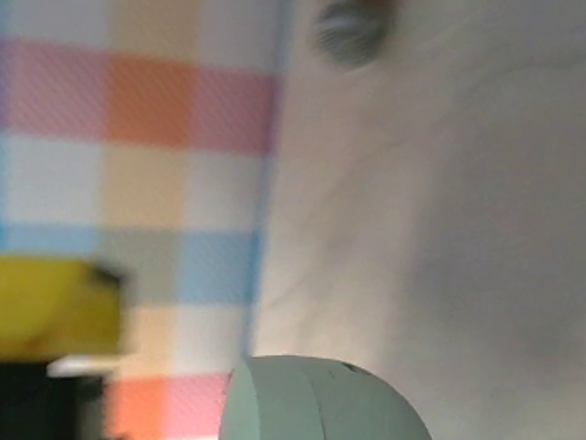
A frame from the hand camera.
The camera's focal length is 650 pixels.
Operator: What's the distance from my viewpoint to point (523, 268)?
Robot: About 336 mm.
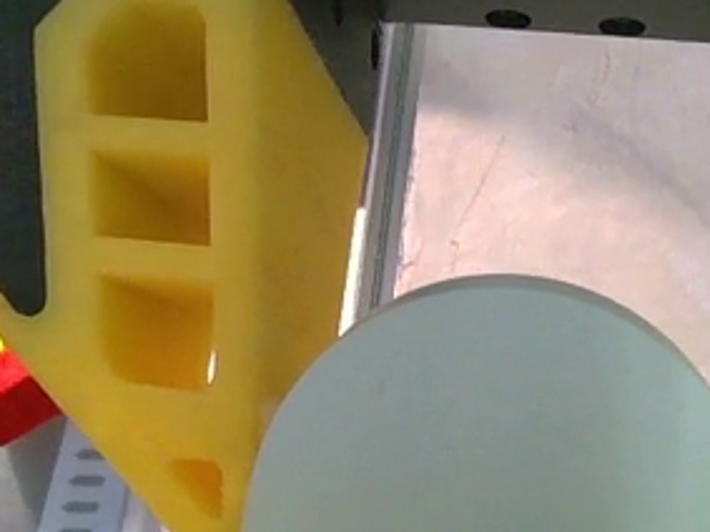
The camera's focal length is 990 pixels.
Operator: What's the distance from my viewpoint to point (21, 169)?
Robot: About 89 mm.
